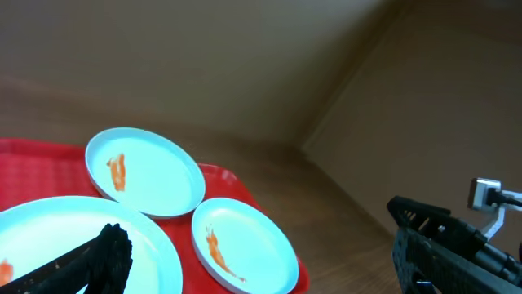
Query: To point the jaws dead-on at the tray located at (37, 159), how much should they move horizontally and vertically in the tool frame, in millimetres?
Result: Left 285 mm; down 87 mm.
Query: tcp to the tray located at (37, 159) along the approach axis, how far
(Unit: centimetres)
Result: 22.1 cm.
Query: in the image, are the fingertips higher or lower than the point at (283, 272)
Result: Higher.
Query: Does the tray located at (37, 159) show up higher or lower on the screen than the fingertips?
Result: Higher.
